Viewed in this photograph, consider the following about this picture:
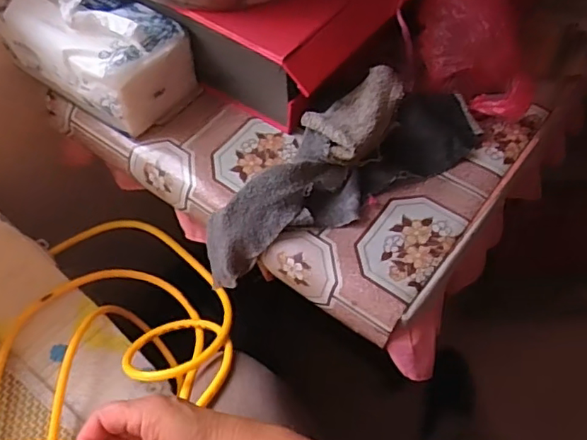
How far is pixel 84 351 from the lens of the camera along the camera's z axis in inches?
21.83

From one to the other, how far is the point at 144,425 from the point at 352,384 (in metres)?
0.684

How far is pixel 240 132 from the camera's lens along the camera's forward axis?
1.668 feet

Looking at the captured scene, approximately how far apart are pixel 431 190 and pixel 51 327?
0.394 meters

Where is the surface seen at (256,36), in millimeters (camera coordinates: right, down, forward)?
(-30, -150, 458)

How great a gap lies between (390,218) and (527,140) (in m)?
0.147

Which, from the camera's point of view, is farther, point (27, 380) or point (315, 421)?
point (315, 421)

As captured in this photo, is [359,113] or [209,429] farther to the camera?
[359,113]

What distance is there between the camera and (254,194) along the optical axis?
442 millimetres

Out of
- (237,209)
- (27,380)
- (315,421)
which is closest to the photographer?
(237,209)

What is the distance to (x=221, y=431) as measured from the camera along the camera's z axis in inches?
14.53

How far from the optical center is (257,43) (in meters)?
0.454

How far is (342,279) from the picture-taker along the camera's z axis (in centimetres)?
42.8

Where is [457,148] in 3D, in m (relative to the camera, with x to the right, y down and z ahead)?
(0.140, -0.061, 0.479)

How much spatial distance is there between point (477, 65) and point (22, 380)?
20.07 inches

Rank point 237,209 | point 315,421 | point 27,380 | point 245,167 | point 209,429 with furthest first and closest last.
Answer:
1. point 315,421
2. point 27,380
3. point 245,167
4. point 237,209
5. point 209,429

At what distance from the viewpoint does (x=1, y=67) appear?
21.83 inches

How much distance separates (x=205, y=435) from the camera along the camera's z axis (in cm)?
36.7

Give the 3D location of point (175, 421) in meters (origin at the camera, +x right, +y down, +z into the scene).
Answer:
(-0.078, 0.134, 0.370)

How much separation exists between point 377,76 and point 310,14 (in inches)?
3.02

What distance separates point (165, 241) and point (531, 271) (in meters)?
0.939

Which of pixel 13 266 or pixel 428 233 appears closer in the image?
pixel 428 233

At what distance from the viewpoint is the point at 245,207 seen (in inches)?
17.41
